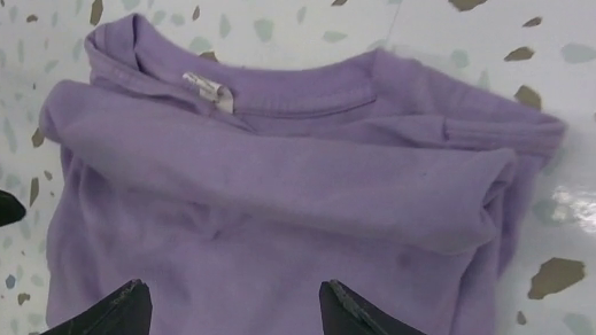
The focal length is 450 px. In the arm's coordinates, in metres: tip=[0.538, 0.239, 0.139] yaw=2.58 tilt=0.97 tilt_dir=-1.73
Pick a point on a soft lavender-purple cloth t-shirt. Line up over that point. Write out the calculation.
Soft lavender-purple cloth t-shirt: at (372, 172)
Going straight down, the gripper lands at: (324, 267)
Offset right in the image ≈ 0.031 m
Offset up in the image ≈ 0.043 m
Image right, in the arm's axes = (cos(yaw), sin(yaw)) = (cos(2.58), sin(2.58)) = (-0.846, 0.533)
Image up, in the arm's axes = (-sin(yaw), cos(yaw)) = (-0.533, -0.846)
Move = offset right * image right + offset up * image up = 0.031 * (-0.846, 0.533) + 0.043 * (-0.533, -0.846) = (-0.049, -0.020) m
Target = tip + move = (0.538, 0.239) + (-0.049, -0.020) = (0.489, 0.219) m
Distance to move = sqrt((-0.049)^2 + (-0.020)^2) = 0.053 m
Lined up to begin with (within 0.02 m)? 0.053 >= 0.02, so no
